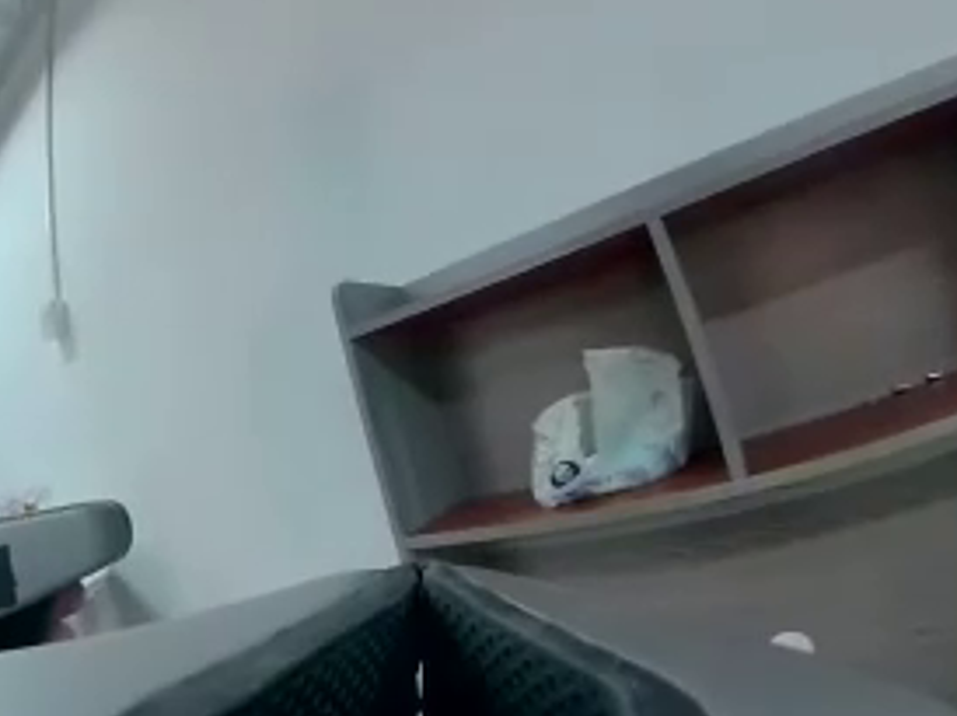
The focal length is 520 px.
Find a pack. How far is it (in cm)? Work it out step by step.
Pixel: (612, 427)
Edge pixels: (532, 427), (689, 427)
Span in pixels = 689 − 532 = 157 px
True span ≈ 13.5 cm
Depth = focal length × true span ÷ span in pixels = 520 × 13.5 ÷ 157 = 44.7 cm
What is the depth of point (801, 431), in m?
0.40
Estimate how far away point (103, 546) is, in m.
0.15
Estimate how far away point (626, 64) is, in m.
0.51
